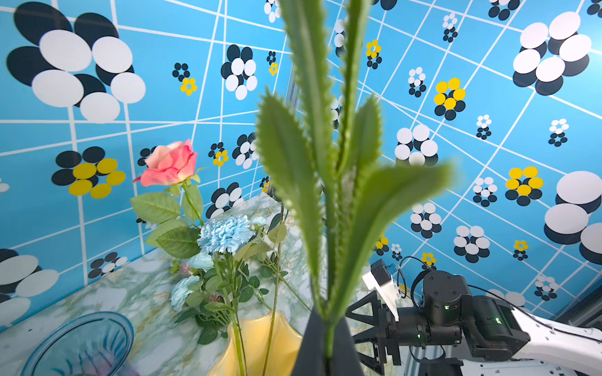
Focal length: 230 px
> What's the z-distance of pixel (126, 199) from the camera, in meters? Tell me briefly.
The camera sees pixel (126, 199) at a depth of 0.585m.
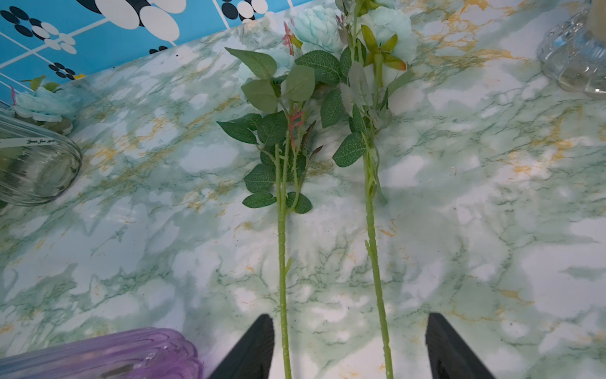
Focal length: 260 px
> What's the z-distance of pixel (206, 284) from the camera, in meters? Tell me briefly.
The camera sees pixel (206, 284) at a depth of 0.267m.
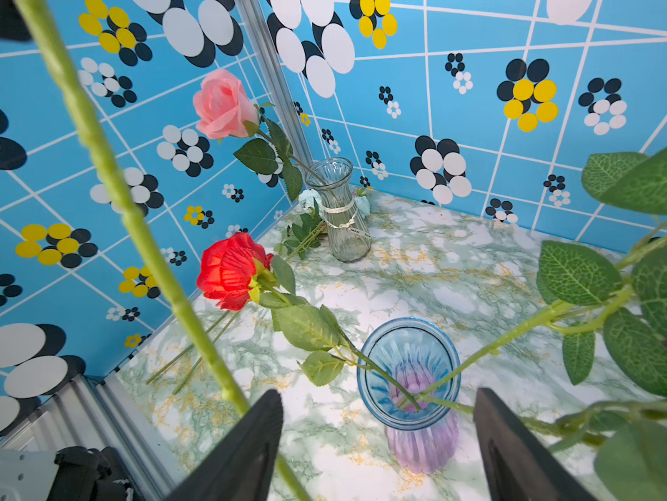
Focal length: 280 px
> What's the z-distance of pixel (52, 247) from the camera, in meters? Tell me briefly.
The camera sees pixel (52, 247) at a depth of 0.579m.
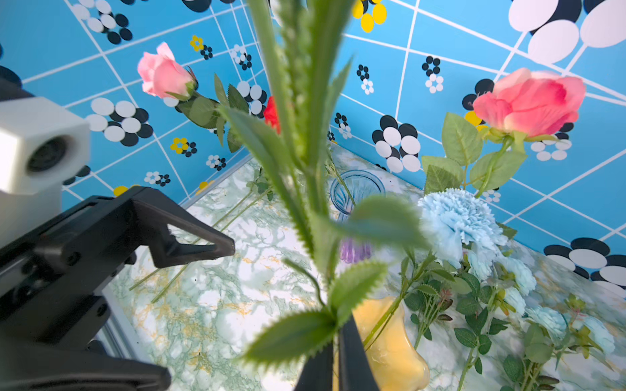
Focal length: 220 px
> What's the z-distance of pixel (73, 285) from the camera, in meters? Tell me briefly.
The camera sees pixel (73, 285) at a depth of 0.149m.
